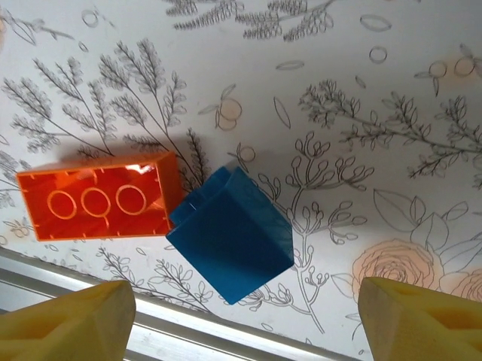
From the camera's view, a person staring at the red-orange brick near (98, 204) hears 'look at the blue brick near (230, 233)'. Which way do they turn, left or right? right
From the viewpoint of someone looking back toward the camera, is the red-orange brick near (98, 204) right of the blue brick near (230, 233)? yes
